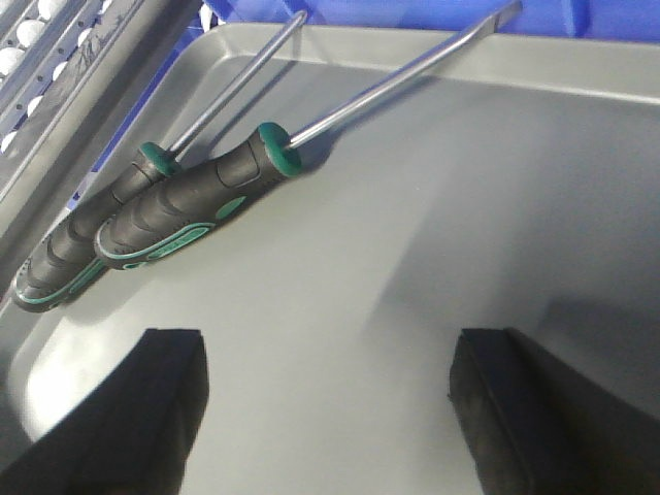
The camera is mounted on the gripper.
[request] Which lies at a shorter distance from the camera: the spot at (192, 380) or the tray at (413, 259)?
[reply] The closer one is the spot at (192, 380).
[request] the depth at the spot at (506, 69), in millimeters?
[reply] About 197 millimeters.
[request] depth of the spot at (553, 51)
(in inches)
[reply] Roughly 7.1 inches from the viewpoint.
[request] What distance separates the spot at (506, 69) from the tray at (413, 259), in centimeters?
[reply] Approximately 8.2 centimeters.
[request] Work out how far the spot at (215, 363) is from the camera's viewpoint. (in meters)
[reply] The spot at (215, 363) sits about 0.210 meters away.
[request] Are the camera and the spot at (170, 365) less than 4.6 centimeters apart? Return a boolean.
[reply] False
